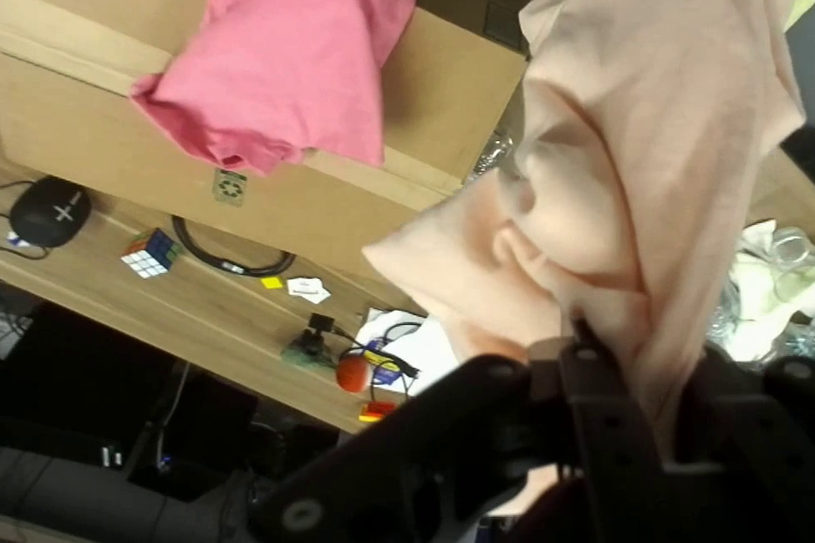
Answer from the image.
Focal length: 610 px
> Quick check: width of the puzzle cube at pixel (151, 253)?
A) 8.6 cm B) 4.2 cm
A
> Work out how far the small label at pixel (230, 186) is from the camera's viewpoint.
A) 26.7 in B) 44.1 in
A
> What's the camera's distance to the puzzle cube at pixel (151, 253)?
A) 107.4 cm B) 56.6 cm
A
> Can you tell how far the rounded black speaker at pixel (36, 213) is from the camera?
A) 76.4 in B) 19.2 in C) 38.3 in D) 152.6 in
C
